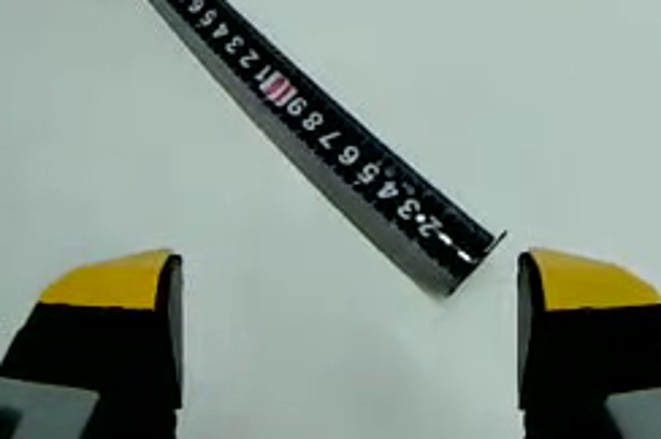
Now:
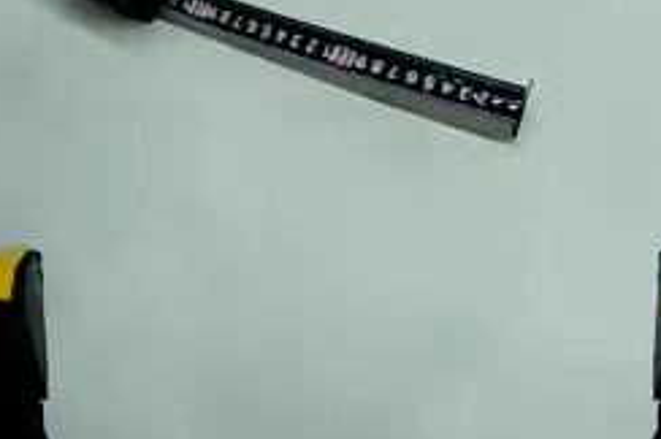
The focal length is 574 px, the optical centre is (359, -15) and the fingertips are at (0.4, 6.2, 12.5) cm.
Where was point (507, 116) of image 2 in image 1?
[447, 268]
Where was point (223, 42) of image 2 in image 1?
[159, 11]
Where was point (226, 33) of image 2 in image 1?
[165, 2]
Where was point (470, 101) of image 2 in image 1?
[409, 224]
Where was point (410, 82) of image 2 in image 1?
[344, 162]
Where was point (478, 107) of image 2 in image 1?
[415, 237]
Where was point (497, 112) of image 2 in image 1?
[436, 256]
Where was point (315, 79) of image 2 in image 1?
[237, 106]
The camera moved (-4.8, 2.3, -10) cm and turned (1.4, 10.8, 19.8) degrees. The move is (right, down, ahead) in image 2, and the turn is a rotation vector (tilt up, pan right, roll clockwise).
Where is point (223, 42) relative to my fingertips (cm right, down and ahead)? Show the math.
In image 1: (159, 11)
Lens distortion: small
With the camera's turn undone = (159, 11) rotated by (-1.4, -10.8, -19.8) degrees = (55, 120)
Parallax in x = 55 - 223 = -168 px
Pixels from centre = 55 - 359 = -304 px
Depth = (focal length * move right - pixels from centre * move ahead) / parallax = (574 * (-4.8) - (-304) * (-10)) / (-168) = (-2755.2 - 3040) / (-168) = -5795.2 / (-168) = 34.5 cm
Right of the camera = (x - centre x) * depth / focal length = (223 - 359) * 34.5 / 574 = -8.2 cm
Down from the camera = (y - centre y) * depth / focal length = (42 - (-15)) * 34.5 / 574 = 3.4 cm
From the fingertips = (right, down, depth) - fingertips = (-8.2, 3.4, 34.5) - (0.4, 6.2, 12.5) = (-8.6, -2.8, 22.0) cm
Between the fingers? no
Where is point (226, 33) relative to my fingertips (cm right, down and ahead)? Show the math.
In image 1: (165, 2)
Lens distortion: small
With the camera's turn undone = (165, 2) rotated by (-1.4, -10.8, -19.8) degrees = (58, 108)
Parallax in x = 58 - 226 = -168 px
Pixels from centre = 58 - 359 = -301 px
Depth = (focal length * move right - pixels from centre * move ahead) / parallax = (574 * (-4.8) - (-301) * (-10)) / (-168) = (-2755.2 - 3010) / (-168) = -5765.2 / (-168) = 34.3 cm
Right of the camera ≈ -8.1 cm
Down from the camera ≈ 2.9 cm
From the fingertips = (right, down, depth) - fingertips = (-8.1, 2.9, 34.3) - (0.4, 6.2, 12.5) = (-8.5, -3.3, 21.8) cm
Between the fingers? no
